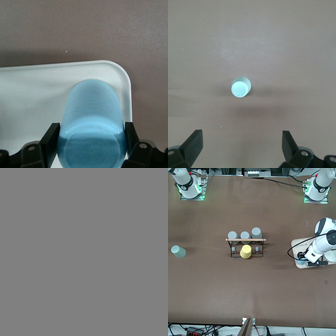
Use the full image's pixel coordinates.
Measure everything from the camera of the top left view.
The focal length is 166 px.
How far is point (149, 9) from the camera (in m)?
0.20
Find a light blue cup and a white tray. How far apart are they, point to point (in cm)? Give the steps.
Light blue cup: pixel (91, 125), depth ≈ 12.8 cm
White tray: pixel (16, 91), depth ≈ 19.8 cm
Offset in the image plane ≈ 9.6 cm
Depth offset = 19.8 − 12.8 = 7.0 cm
Distance = √(offset in the image plane² + depth offset²) = √(9.6² + 7.0²) = 11.9 cm
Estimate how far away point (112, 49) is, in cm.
20.2
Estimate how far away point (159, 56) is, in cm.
20.9
